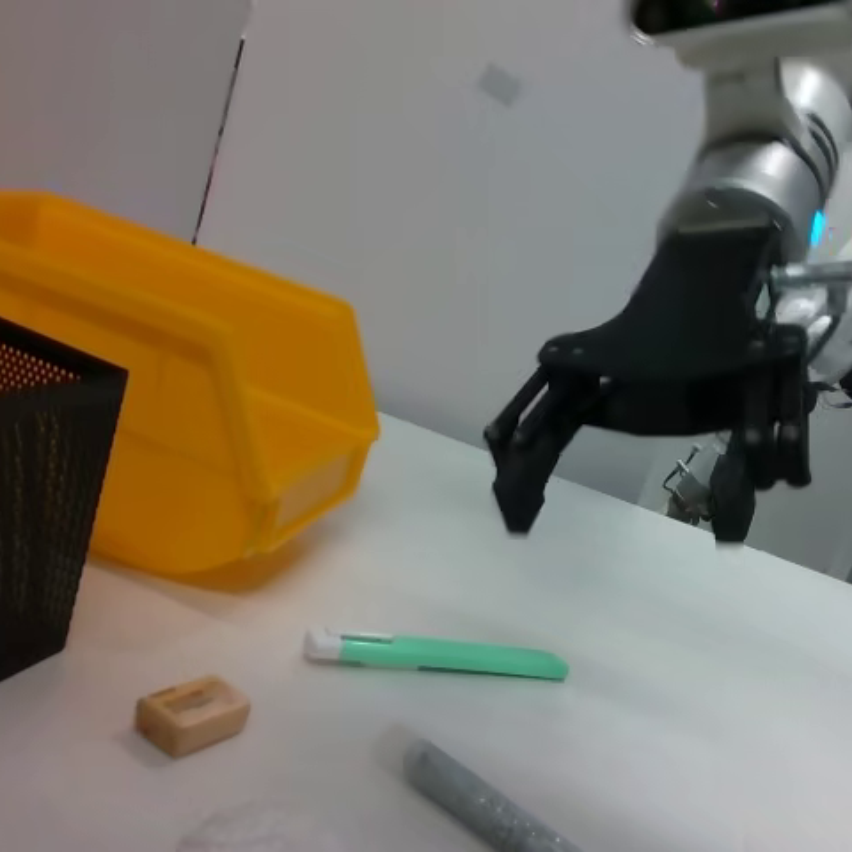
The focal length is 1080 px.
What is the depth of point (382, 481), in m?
0.69
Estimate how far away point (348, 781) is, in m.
0.38
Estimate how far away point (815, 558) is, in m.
2.57
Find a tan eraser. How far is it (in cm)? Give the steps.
Location: (187, 717)
Edge pixels: (143, 733), (246, 698)
Apparent span = sqrt((246 - 143)**2 + (733 - 698)**2) = 109 px
True span ~ 3.6 cm
Distance from the camera = focal length * true span / apparent span = 1080 * 3.6 / 109 = 35.7 cm
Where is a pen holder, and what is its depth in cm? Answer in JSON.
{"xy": [32, 403], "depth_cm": 32.9}
